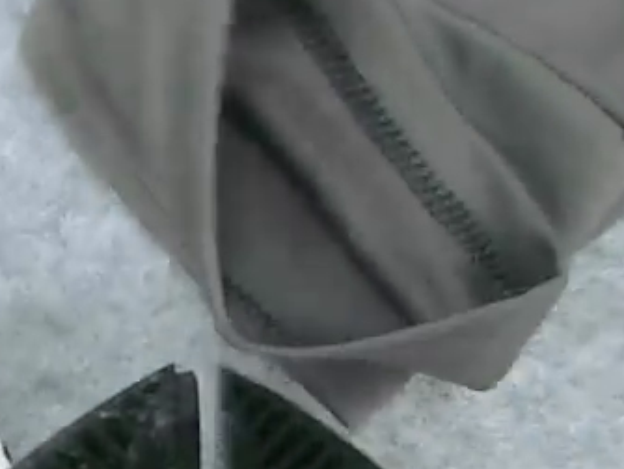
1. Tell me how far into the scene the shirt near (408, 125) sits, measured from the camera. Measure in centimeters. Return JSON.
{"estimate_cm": 17.0}
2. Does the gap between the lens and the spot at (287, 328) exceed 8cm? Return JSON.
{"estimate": true}
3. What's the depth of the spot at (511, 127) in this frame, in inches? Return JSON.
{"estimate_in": 7.0}
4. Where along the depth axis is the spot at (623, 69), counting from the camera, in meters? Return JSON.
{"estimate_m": 0.180}
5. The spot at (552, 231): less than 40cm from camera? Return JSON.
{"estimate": true}
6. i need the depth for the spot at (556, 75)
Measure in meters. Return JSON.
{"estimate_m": 0.177}
